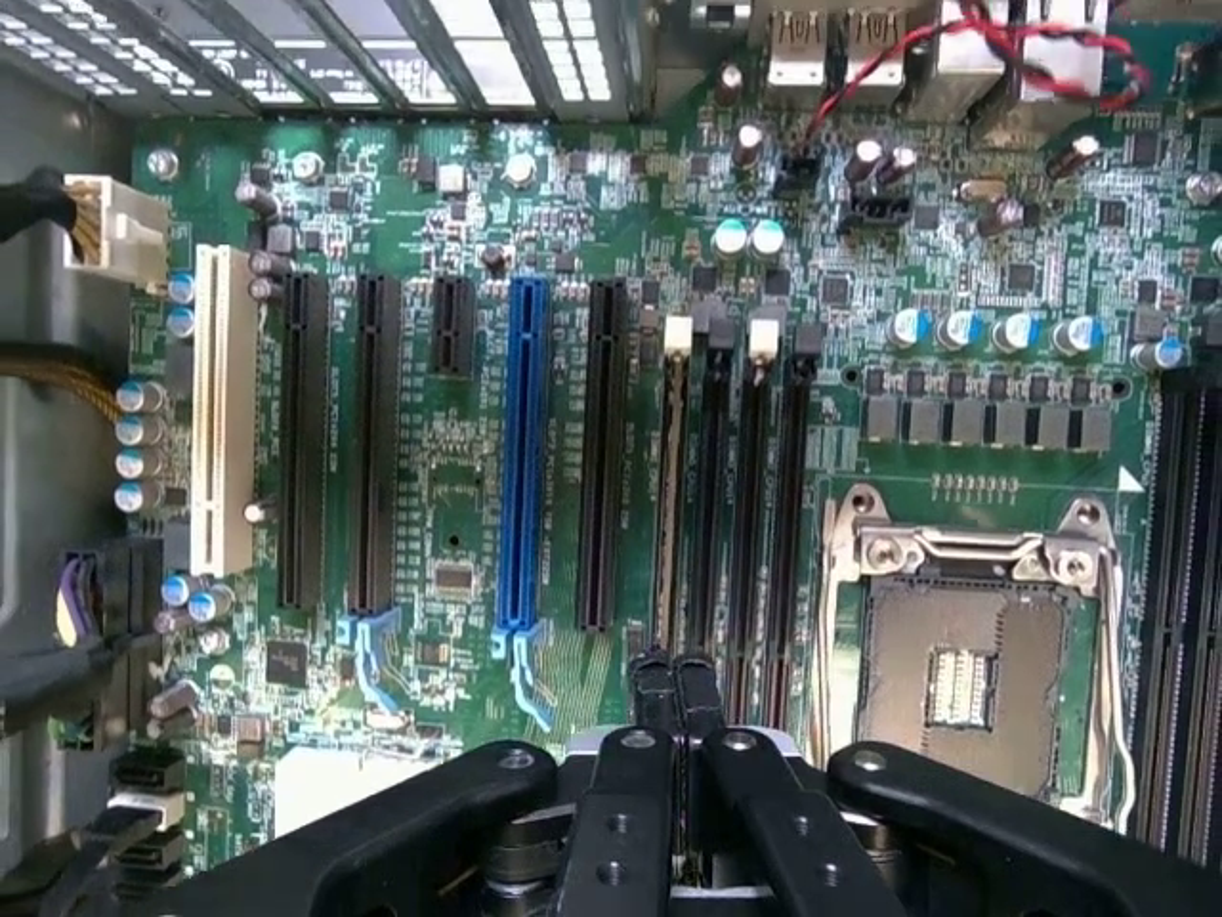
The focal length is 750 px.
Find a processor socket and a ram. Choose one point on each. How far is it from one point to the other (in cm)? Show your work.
Processor socket: at (965, 669), depth: about 19.3 cm
Ram: at (673, 497), depth: about 19.6 cm
Gap in the image plane: about 8.7 cm
Depth gap = 19.6 - 19.3 = 0.3 cm
Straight-line distance = sqrt(gap in the image plane^2 + depth gap^2) = sqrt(8.7^2 + 0.3^2) = 8.7 cm
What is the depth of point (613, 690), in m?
0.203
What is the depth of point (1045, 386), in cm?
18.8
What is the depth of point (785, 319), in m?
0.188
